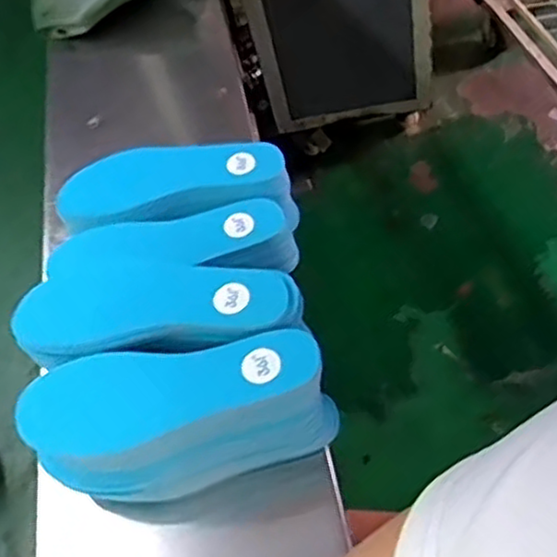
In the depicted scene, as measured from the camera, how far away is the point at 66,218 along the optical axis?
66.2 cm

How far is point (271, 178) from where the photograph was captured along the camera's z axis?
0.642 metres

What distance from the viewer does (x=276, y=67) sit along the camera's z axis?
1451mm

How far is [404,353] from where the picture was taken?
133.8 centimetres

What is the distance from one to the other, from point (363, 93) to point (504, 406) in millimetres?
728

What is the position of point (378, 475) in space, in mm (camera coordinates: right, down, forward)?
(183, 357, 1248)

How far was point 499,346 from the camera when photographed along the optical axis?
1295 mm

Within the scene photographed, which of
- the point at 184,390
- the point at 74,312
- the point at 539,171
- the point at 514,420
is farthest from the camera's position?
the point at 539,171

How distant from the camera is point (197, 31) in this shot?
0.963m

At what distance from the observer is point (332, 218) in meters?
1.517

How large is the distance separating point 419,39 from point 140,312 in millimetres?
1065

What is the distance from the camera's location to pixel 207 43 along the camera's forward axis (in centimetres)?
97.5

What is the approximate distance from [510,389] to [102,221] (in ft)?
2.919

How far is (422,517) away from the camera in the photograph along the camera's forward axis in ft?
0.753

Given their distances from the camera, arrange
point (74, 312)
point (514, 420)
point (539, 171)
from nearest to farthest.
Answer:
1. point (74, 312)
2. point (514, 420)
3. point (539, 171)

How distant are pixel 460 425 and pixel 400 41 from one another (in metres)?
0.778

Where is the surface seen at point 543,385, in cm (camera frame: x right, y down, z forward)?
(49.0, 19.7, 123.8)

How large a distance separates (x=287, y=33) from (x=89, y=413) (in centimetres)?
108.2

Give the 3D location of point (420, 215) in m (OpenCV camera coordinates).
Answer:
(0.316, -0.141, 1.505)

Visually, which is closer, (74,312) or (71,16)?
(74,312)

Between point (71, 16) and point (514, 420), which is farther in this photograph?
point (514, 420)

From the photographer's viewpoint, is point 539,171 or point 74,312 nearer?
point 74,312

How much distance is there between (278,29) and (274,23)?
0.057ft
